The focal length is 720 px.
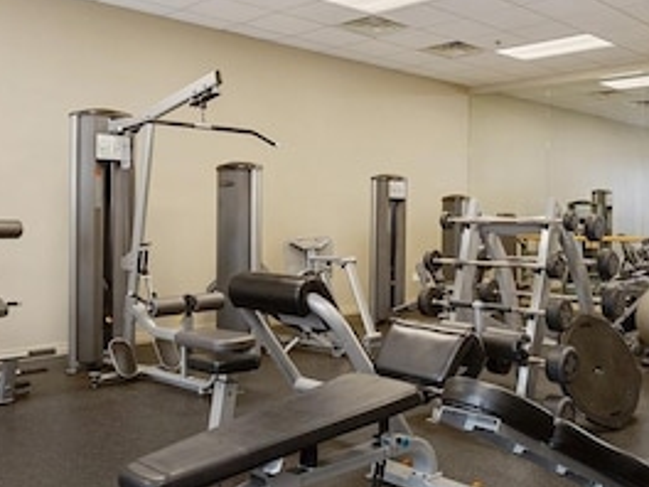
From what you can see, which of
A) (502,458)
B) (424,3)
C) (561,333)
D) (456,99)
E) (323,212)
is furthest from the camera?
(456,99)

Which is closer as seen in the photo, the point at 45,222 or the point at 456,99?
the point at 45,222

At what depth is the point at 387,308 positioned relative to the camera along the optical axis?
23.3ft

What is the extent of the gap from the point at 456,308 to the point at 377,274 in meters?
2.96

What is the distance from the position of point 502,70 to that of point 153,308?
465cm

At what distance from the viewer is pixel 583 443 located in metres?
1.51

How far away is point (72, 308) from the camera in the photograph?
5.19 meters

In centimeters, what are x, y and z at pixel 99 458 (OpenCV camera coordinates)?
(-93, 92, 339)

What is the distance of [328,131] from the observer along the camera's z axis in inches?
285

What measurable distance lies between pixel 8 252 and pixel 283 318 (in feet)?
11.4

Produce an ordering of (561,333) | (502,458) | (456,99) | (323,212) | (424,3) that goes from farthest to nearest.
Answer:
(456,99) → (323,212) → (424,3) → (561,333) → (502,458)

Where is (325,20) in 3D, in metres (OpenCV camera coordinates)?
(0.04, -1.84, 5.96)

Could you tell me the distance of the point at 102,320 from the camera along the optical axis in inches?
202

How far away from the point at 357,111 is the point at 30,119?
3.11m

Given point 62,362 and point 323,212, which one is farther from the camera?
point 323,212

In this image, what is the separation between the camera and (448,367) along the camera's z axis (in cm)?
189

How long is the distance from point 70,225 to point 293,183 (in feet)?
7.50

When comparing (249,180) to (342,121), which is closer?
(249,180)

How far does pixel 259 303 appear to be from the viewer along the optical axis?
2.69m

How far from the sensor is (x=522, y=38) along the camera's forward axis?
621cm

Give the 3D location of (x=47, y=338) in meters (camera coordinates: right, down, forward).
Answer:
(-1.93, 0.67, 5.72)

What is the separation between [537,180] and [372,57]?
2.77 m

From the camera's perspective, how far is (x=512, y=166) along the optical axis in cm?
860
